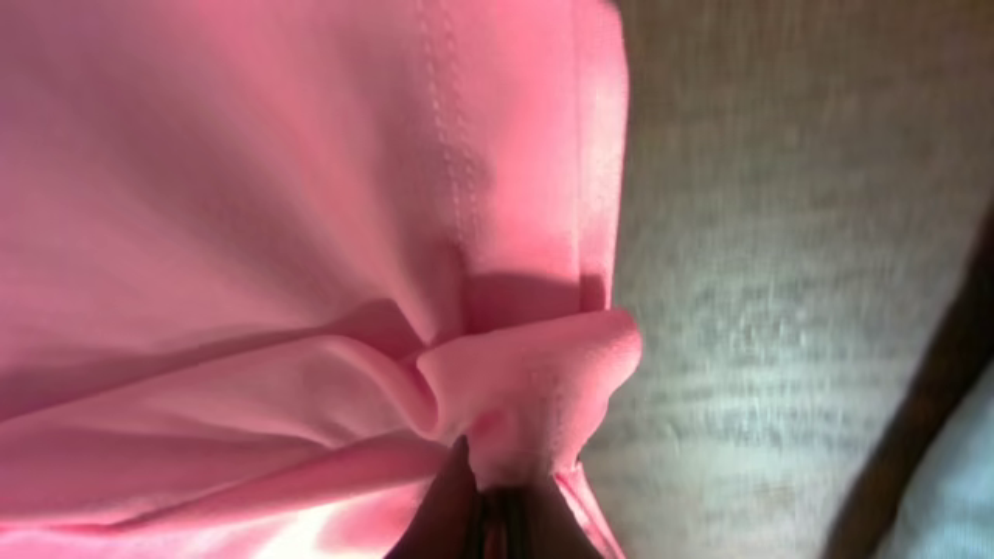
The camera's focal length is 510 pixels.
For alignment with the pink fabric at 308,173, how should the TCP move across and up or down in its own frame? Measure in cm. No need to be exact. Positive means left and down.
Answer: 3, -5
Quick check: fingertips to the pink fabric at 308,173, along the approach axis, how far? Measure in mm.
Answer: 5
